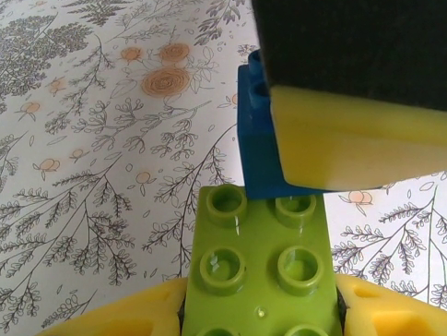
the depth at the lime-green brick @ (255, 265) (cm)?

8cm

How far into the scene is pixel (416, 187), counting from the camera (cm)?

21cm

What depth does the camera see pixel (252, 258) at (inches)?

3in

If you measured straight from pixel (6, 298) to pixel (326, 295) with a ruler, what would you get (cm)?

18cm

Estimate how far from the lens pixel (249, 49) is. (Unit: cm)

31cm

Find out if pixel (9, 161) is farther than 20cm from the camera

yes

